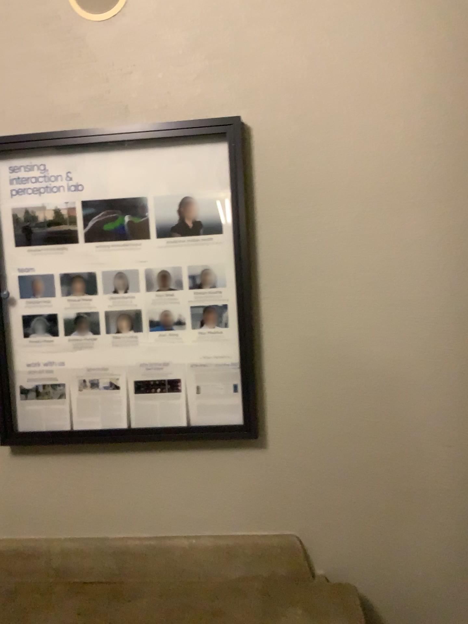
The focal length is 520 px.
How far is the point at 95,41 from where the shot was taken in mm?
1855

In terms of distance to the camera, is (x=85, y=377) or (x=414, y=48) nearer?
(x=414, y=48)

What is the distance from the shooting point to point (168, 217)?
1.87m

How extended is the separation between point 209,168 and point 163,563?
143 cm

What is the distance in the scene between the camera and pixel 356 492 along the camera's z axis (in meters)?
1.87

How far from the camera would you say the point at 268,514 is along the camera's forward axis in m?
1.91

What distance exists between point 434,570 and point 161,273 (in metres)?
1.43

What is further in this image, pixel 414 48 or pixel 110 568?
pixel 110 568

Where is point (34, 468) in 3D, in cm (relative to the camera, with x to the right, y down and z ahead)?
(-76, 62, 200)

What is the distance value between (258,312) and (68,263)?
0.72 metres

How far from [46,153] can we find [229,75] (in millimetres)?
713

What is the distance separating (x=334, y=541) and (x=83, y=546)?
931 millimetres

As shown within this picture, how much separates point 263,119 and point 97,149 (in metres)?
0.60

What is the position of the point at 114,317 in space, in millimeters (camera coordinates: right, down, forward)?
(-432, 43, 1915)

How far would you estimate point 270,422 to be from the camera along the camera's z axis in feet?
6.19

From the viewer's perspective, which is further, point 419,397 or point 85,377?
point 85,377

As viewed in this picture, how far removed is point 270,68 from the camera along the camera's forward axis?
1.80 meters

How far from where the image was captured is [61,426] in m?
1.96

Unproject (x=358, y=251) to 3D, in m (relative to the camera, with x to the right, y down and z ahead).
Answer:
(0.43, -0.19, 1.81)

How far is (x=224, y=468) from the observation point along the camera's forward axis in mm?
1921

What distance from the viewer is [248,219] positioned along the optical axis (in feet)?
5.91
